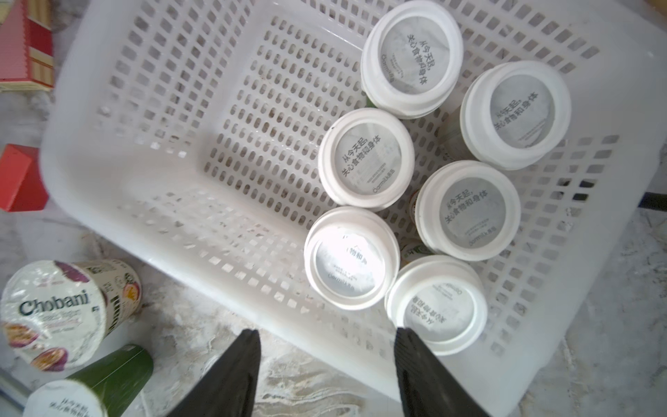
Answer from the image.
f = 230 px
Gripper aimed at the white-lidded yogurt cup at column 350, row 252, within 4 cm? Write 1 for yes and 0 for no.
1
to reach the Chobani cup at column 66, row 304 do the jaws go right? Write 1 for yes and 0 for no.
0
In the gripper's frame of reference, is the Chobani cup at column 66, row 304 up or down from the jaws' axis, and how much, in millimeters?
Move 78 mm down.
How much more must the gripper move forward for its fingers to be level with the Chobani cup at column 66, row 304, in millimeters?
About 87 mm.
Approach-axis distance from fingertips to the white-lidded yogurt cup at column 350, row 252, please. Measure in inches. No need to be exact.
Something like 3 in.
